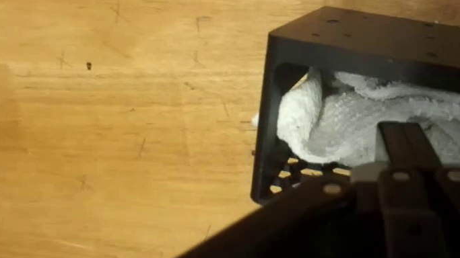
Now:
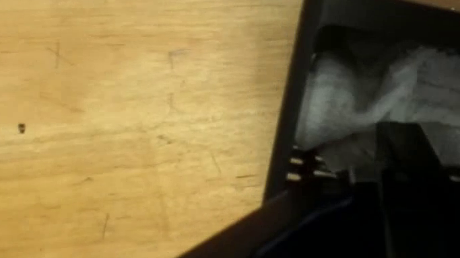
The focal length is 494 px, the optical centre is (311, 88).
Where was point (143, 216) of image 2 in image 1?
[170, 143]
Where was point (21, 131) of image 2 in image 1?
[88, 68]
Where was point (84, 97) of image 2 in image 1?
[134, 47]
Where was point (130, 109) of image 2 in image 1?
[166, 60]
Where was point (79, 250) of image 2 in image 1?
[123, 164]
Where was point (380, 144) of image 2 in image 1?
on the gripper
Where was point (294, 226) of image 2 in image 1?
on the gripper
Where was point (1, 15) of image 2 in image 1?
out of view
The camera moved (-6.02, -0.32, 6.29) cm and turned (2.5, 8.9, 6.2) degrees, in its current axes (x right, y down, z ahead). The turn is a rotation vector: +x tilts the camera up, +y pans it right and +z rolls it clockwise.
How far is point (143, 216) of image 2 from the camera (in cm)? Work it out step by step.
In image 1: (170, 143)
Lens distortion: small
Corrected for the turn = (170, 143) rotated by (-2.5, -8.9, -6.2) degrees = (90, 189)
Disparity in x = 90 - 143 = -53 px
Pixels from centre = 90 - 311 = -221 px
Depth = (focal length · move right - pixels from centre · move ahead) / disparity = (494 · (-6.02) - (-221) · 6.29) / (-53) = (-2973.88 - (-1390.09)) / (-53) = -1583.79 / (-53) = 29.9 cm
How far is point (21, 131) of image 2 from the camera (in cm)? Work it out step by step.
In image 1: (88, 68)
Lens distortion: small
Corrected for the turn = (88, 68) rotated by (-2.5, -8.9, -6.2) degrees = (-12, 120)
Disparity in x = -12 - 21 = -33 px
Pixels from centre = -12 - 311 = -323 px
Depth = (focal length · move right - pixels from centre · move ahead) / disparity = (494 · (-6.02) - (-323) · 6.29) / (-33) = (-2973.88 - (-2031.67)) / (-33) = -942.21 / (-33) = 28.6 cm
